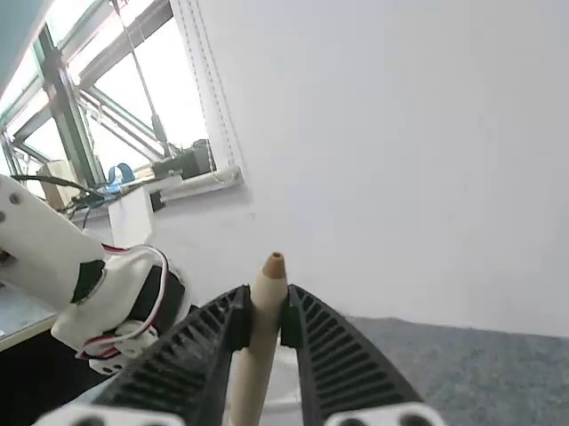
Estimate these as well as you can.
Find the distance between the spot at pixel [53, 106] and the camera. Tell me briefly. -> Roughly 155.2 cm from the viewpoint.
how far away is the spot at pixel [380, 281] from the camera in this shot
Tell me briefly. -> Depth: 54.8 cm.
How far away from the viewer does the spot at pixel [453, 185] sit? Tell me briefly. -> Around 44.6 cm.
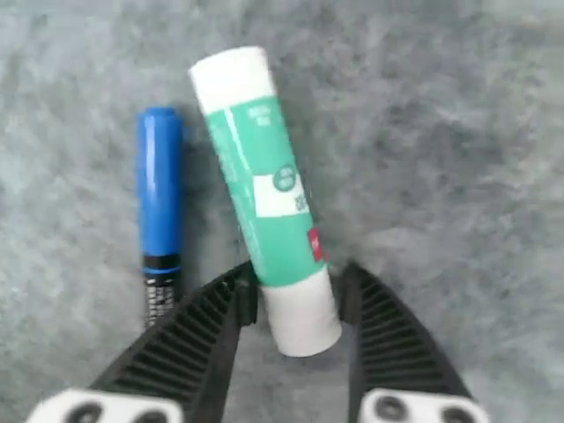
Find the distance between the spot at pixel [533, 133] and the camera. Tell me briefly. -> Roughly 11.1 cm from the viewpoint.
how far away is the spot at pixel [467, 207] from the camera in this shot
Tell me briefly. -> Depth: 11.6 cm.
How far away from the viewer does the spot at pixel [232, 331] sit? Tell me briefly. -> Around 10.6 cm.
